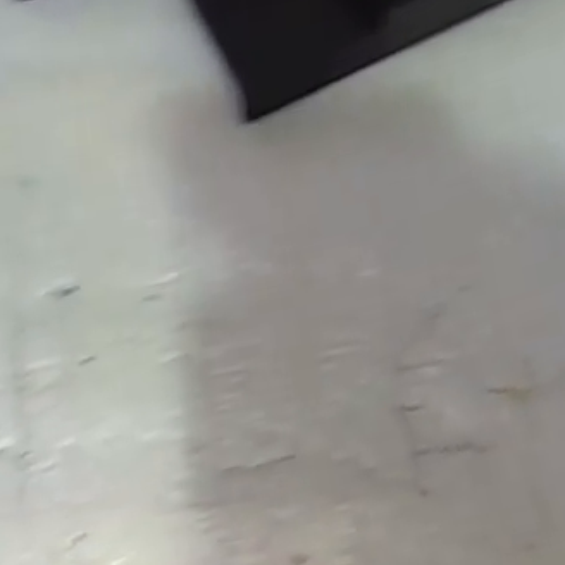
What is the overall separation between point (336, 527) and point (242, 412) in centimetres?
5.3

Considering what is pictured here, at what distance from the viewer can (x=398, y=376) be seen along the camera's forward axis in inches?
13.92

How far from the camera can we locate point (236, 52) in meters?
0.404

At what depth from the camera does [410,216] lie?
0.383 meters

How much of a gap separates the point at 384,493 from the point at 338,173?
13.0cm

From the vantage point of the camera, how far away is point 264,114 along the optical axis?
401 mm

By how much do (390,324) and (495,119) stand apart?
10.4 centimetres

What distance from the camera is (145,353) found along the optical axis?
355 mm

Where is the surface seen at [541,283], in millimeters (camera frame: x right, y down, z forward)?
(98, 1, 372)

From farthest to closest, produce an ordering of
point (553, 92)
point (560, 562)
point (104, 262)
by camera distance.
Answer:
point (553, 92) → point (104, 262) → point (560, 562)

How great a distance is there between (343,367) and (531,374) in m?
0.068

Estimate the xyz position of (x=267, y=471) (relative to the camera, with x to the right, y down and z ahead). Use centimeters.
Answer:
(-0.5, 6.6, 33.6)

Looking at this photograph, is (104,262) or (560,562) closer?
(560,562)

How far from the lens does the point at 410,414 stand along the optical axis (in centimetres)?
34.8

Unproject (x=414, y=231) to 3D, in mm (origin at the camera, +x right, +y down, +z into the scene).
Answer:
(51, -19, 380)

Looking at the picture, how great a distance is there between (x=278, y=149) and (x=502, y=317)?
0.111m

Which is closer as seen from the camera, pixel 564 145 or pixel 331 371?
pixel 331 371

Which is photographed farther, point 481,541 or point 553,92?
point 553,92

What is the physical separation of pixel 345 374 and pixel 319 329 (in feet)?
0.065

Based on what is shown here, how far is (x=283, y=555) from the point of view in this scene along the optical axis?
323 mm

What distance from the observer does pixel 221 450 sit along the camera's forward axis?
0.338 metres

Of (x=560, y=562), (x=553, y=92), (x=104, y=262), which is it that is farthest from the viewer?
(x=553, y=92)

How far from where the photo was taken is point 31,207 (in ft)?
1.267
